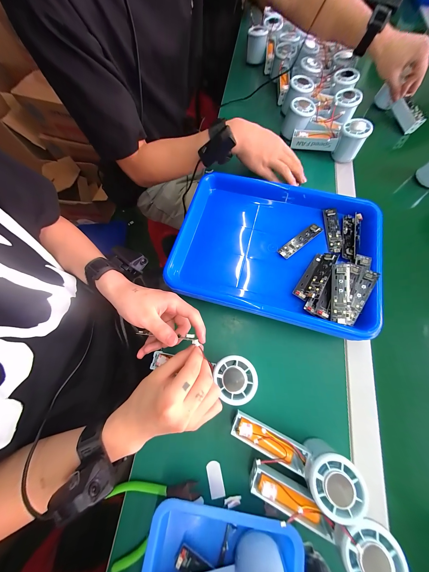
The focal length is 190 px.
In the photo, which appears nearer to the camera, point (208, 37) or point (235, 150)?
point (235, 150)

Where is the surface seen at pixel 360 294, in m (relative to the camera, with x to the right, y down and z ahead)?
(0.224, 0.013, 0.284)

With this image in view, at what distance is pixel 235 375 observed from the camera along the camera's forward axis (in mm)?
239

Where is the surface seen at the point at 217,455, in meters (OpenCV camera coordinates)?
(0.005, 0.241, 0.263)

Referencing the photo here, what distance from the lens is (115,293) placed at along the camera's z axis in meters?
0.261

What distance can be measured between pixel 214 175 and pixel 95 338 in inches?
14.93

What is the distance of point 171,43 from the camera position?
0.362m

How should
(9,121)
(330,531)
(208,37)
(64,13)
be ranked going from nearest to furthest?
(330,531), (64,13), (208,37), (9,121)

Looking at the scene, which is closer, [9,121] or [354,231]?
[354,231]

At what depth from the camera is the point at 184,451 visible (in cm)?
27.1

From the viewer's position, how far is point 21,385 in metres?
0.238

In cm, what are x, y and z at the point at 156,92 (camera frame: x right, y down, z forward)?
(-12.7, -42.3, 40.6)

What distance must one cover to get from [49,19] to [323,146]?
1.673ft

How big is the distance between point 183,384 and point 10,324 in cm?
21.4

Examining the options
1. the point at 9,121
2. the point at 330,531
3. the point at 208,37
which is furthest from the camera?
the point at 9,121

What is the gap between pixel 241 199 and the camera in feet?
1.261

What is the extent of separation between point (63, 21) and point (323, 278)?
1.710 ft

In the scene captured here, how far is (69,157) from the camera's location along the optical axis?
3.365 feet

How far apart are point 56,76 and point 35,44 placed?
32mm

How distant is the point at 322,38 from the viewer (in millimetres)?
491

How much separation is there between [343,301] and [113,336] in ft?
1.305

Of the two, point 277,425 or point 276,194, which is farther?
point 276,194

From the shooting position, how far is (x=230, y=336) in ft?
1.052
